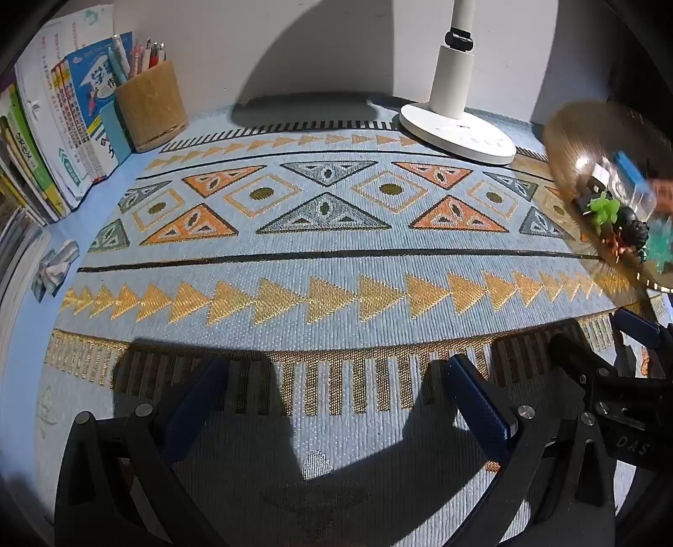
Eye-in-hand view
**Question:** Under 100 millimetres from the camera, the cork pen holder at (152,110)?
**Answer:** no

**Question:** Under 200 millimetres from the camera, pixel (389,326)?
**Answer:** yes

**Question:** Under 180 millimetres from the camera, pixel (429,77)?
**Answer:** no

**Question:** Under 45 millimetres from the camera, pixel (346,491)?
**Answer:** no

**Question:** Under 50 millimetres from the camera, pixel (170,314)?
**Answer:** no

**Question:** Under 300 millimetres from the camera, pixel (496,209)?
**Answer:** yes

